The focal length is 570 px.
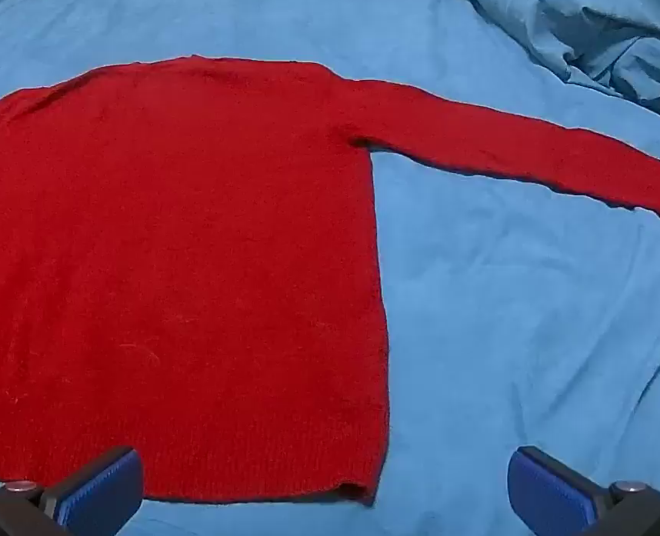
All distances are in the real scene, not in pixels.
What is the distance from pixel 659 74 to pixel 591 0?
0.132 metres

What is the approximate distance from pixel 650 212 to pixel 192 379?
0.449 m

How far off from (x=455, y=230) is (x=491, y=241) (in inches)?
1.22

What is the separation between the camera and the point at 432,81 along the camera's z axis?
71.9cm

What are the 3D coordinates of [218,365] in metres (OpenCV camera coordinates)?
(-0.070, 0.060, 0.348)

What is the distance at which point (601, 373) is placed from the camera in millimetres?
368

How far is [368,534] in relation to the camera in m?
0.278

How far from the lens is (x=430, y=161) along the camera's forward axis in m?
0.535

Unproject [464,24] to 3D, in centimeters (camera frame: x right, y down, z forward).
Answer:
(22.5, -41.6, 89.6)

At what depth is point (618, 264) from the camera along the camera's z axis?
0.452m

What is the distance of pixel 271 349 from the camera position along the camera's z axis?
0.359m

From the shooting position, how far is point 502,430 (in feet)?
1.085

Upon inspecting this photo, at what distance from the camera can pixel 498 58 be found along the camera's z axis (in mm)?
781

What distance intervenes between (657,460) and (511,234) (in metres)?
0.229

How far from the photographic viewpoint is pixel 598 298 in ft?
1.387

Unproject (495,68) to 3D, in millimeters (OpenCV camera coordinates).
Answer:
(230, -285, 752)
